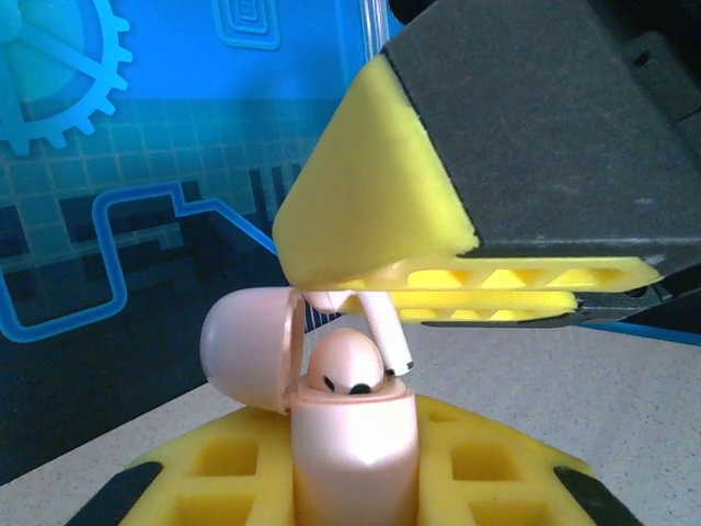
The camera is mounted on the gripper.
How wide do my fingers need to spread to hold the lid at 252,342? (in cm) 1.8 centimetres
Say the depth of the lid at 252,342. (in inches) 2.7 inches
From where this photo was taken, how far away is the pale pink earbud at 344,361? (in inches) 2.6 inches
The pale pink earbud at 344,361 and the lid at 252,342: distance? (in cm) 1.5 centimetres
